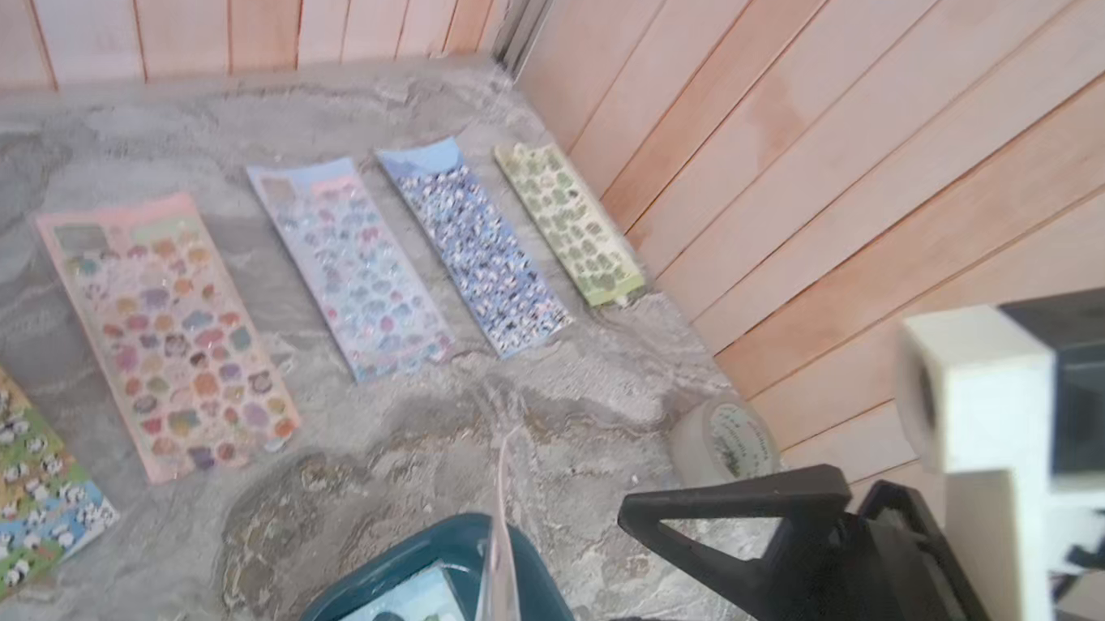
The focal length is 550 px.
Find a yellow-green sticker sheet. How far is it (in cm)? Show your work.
Location: (594, 254)
Edge pixels: (522, 145), (625, 301)
Size in pixels = √((625 - 522)² + (301 - 145)²) = 187 px
Physical size ≈ 19.7 cm
Depth = focal length × physical size / size in pixels = 550 × 19.7 / 187 = 57.9 cm
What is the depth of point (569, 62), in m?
0.65
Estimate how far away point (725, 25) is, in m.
0.53
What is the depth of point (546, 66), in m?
0.67
